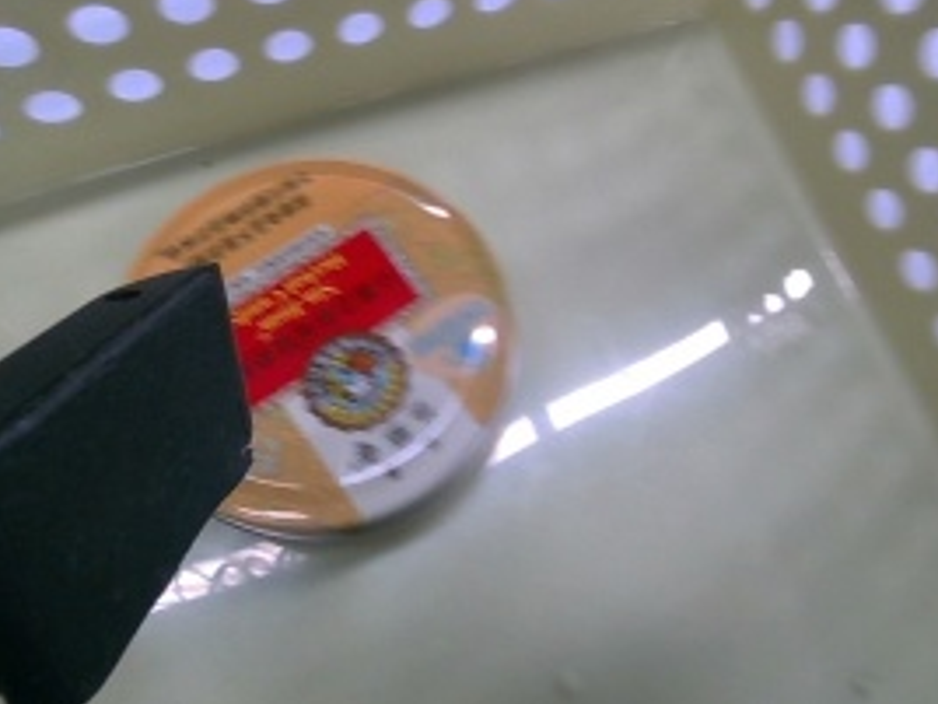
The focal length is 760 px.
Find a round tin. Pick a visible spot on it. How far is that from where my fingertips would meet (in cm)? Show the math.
Where the fingertips would meet: at (600, 331), depth ≈ 10.8 cm
Round tin: at (372, 334), depth ≈ 13.5 cm
Forward = object depth - fingertip depth = 13.5 - 10.8 = 2.7 cm
Right of the fingertips ≈ -3.9 cm
Down from the fingertips ≈ -0.1 cm
Total distance = √(forward² + right² + down²) = √(2.7² + (-3.9)² + (-0.1)²) = 4.7 cm
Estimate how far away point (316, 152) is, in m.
0.17
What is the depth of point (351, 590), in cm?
14.4
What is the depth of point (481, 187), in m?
0.17
